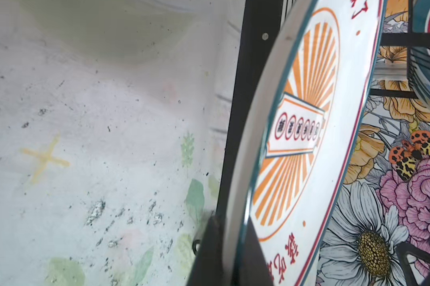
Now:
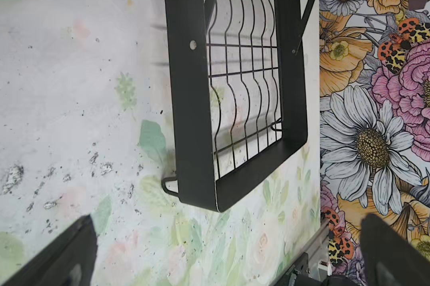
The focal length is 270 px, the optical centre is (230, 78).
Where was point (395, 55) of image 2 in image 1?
[405, 162]
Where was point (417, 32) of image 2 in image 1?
[429, 146]
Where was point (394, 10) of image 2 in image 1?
[408, 119]
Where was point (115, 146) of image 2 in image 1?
[168, 199]
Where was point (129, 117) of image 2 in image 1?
[184, 174]
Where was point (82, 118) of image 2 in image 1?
[154, 167]
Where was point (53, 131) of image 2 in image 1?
[132, 175]
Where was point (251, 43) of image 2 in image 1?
hidden
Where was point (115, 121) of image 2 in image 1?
[174, 175]
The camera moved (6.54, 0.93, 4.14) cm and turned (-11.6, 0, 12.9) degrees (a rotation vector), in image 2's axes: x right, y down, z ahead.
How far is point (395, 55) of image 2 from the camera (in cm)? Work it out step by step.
Match in image 1: (405, 162)
Lens distortion: small, but non-square pixels can throw off triangulation
Depth by eye ~ 77.4 cm
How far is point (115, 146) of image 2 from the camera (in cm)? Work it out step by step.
Match in image 1: (168, 199)
Lens distortion: small, but non-square pixels can throw off triangulation
Depth by eye ~ 25.1 cm
